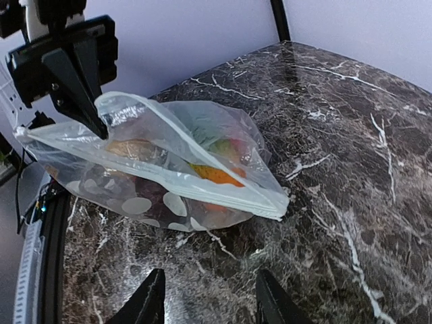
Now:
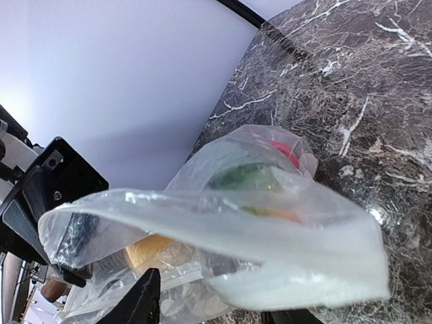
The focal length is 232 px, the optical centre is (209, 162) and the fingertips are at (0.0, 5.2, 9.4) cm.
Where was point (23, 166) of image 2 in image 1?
[68, 21]
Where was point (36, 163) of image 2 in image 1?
[84, 26]
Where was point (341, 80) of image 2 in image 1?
[318, 130]
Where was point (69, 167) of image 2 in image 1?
[108, 44]
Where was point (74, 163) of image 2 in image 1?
[111, 43]
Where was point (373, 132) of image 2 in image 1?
[318, 179]
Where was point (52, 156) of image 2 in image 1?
[98, 28]
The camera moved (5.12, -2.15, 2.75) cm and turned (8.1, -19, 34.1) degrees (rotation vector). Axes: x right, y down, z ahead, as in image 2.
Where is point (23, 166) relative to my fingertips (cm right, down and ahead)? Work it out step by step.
Same point in image 1: (68, 21)
Lens distortion: large, but it mostly cancels out here
With the camera's turn undone = (68, 21) rotated by (-8.1, 19, -34.1) degrees = (125, 140)
Disparity in x = 125 − 23 = 102 px
Pixels from centre = 125 − 209 = -84 px
Depth = (focal length × move right − pixels from centre × move ahead) / disparity = (232 × 5.12 − (-84) × 2.75) / 102 = (1187.84 − (-231)) / 102 = 1418.84 / 102 = 13.9 cm
Right of the camera ≈ -14.4 cm
Down from the camera ≈ 0.3 cm
Offset = (right, down, depth) − fingertips = (-14.4, 0.3, 13.9) − (0.0, 5.2, 9.4) = (-14.4, -4.9, 4.5) cm
Between the fingers? no
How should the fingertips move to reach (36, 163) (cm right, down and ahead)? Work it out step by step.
Same point in image 1: (84, 26)
Lens distortion: large, but it mostly cancels out here
With the camera's turn undone = (84, 26) rotated by (-8.1, 19, -34.1) degrees = (136, 136)
Disparity in x = 136 − 36 = 100 px
Pixels from centre = 136 − 209 = -73 px
Depth = (focal length × move right − pixels from centre × move ahead) / disparity = (232 × 5.12 − (-73) × 2.75) / 100 = (1187.84 − (-200.75)) / 100 = 1388.59 / 100 = 13.9 cm
Right of the camera ≈ -12.9 cm
Down from the camera ≈ 0.0 cm
Offset = (right, down, depth) − fingertips = (-12.9, 0.0, 13.9) − (0.0, 5.2, 9.4) = (-12.9, -5.2, 4.5) cm
Between the fingers? no
